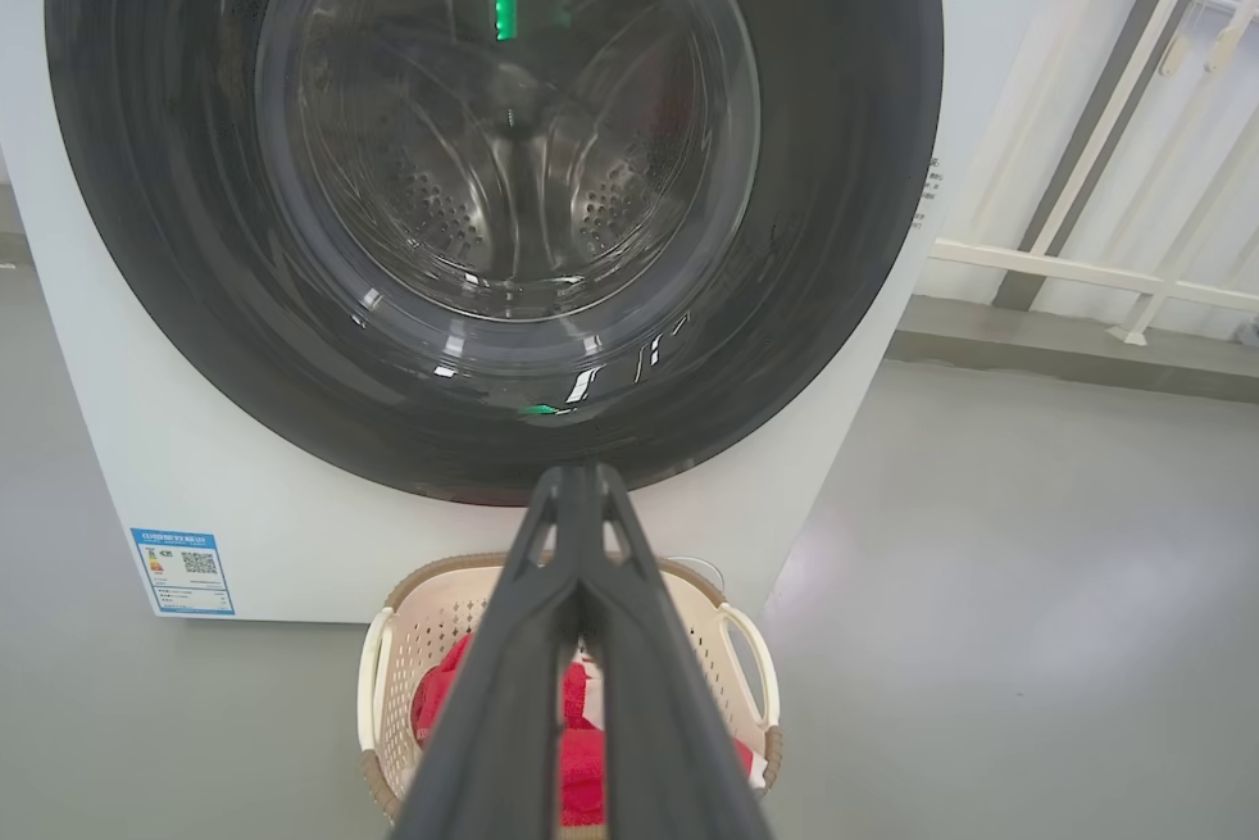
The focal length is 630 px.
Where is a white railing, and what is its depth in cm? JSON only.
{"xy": [1163, 284], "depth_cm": 144.6}
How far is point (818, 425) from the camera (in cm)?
50.2
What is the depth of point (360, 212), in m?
0.418
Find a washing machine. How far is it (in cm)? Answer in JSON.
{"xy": [428, 287], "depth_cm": 45.2}
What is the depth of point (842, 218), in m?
0.377
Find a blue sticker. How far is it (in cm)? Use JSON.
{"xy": [183, 566], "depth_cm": 52.7}
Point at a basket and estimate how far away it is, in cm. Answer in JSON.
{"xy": [440, 598], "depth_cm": 51.7}
